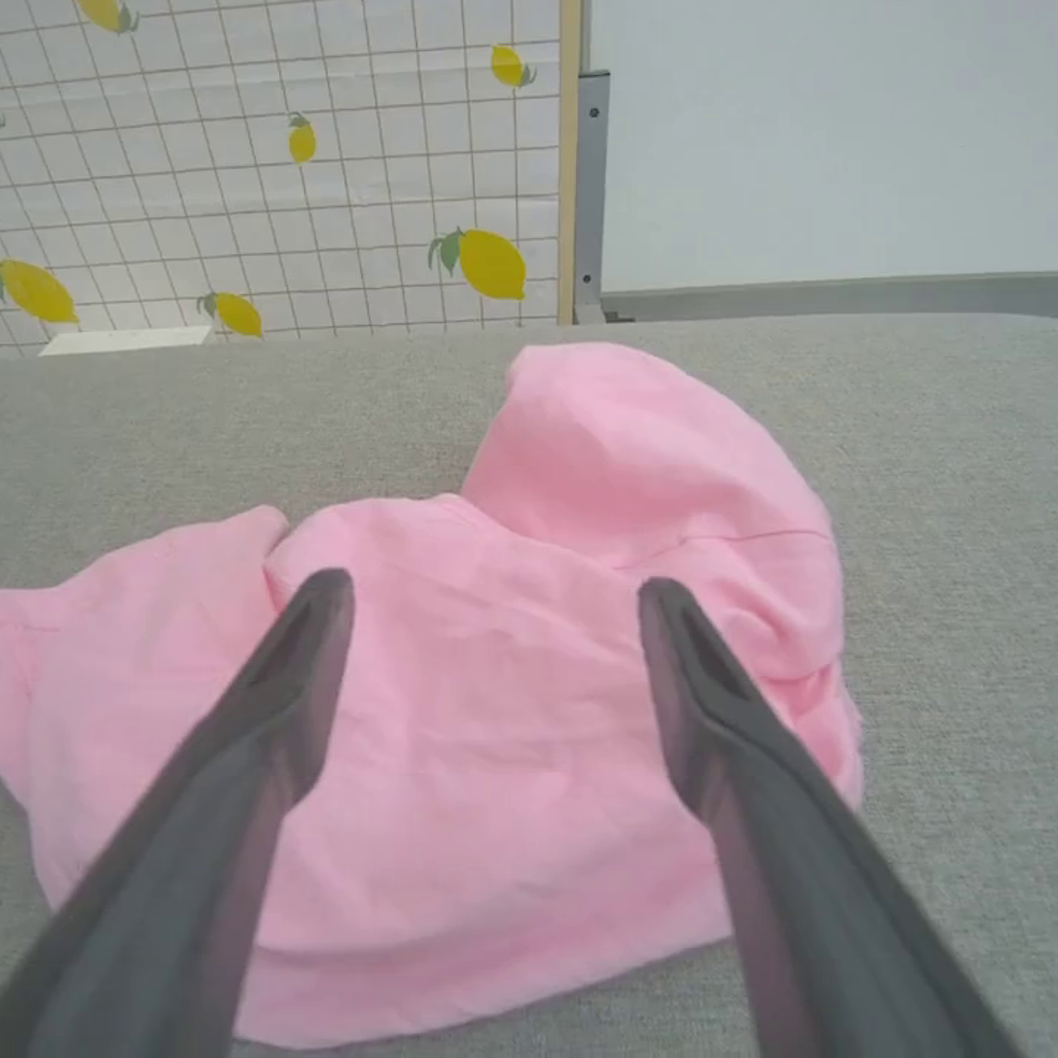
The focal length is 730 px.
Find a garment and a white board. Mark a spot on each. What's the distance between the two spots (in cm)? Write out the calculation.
Garment: pixel (497, 854), depth ≈ 14.7 cm
White board: pixel (861, 137), depth ≈ 87.3 cm
Difference in the image plane ≈ 72.9 cm
Depth difference = 87.3 - 14.7 = 72.6 cm
Straight-line distance = √(difference in the image plane² + depth difference²) = √(72.9² + 72.6²) = 102.9 cm
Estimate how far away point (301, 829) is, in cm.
15.3
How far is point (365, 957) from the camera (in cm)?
14.6
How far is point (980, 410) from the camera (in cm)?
33.1
